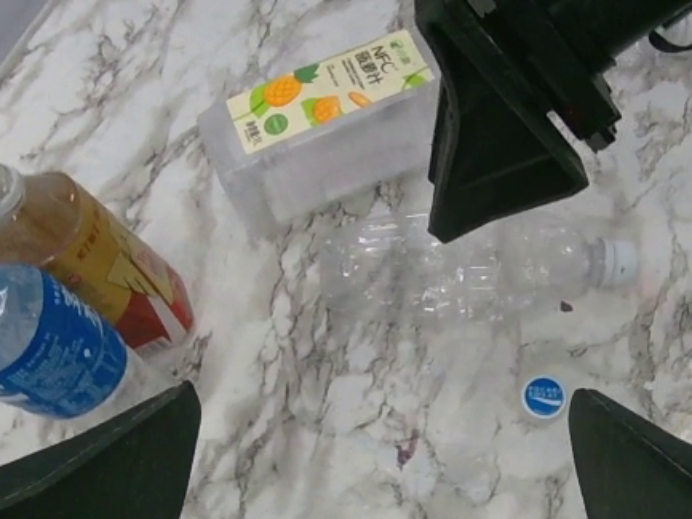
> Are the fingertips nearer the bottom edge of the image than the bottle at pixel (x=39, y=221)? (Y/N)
Y.
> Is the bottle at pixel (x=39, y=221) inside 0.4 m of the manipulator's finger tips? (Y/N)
Y.
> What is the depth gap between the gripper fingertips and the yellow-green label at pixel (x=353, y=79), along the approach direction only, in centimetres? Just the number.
32.5
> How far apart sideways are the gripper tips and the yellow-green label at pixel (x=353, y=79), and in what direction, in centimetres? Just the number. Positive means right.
-3.2
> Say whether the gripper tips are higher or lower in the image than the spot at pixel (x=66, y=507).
Higher.
